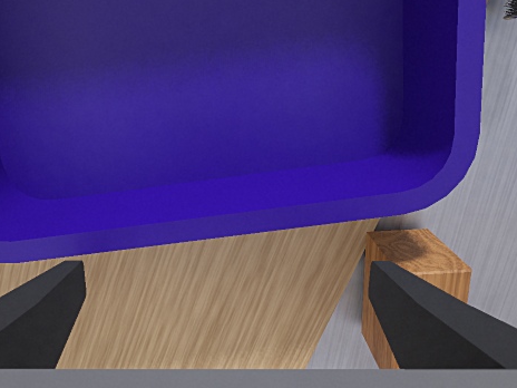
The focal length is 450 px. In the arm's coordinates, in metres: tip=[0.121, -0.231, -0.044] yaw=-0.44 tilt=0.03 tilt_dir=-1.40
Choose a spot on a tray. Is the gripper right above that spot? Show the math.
Tray: pixel (174, 108)
Where the gripper would land: (224, 217)
Offset right in the image ≈ -0.017 m
Offset up in the image ≈ 0.042 m
Image right, in the arm's axes = (cos(yaw), sin(yaw)) = (cos(-0.44), sin(-0.44)) = (0.905, -0.426)
Image up, in the arm's axes = (-sin(yaw), cos(yaw)) = (0.426, 0.905)
Move = offset right · image right + offset up · image up = -0.017 · (0.905, -0.426) + 0.042 · (0.426, 0.905) = (0.003, 0.045) m
Target = tip + move = (0.121, -0.231) + (0.003, 0.045) = (0.124, -0.186) m
Length of the move = √(0.003² + 0.045²) = 0.045 m
Lined up (within 0.02 m)? 0.045 ≥ 0.02, so no
